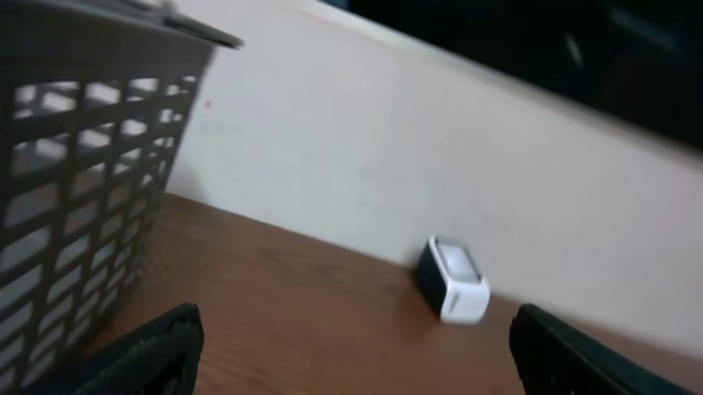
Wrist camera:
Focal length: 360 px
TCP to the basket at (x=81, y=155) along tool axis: 9 cm
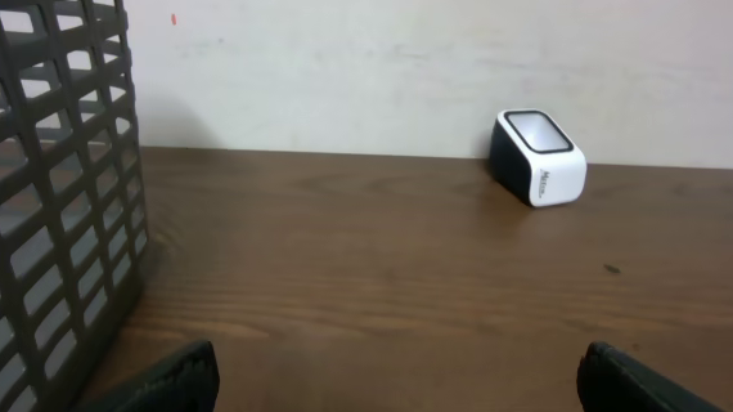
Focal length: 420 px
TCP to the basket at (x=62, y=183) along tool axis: 13 cm
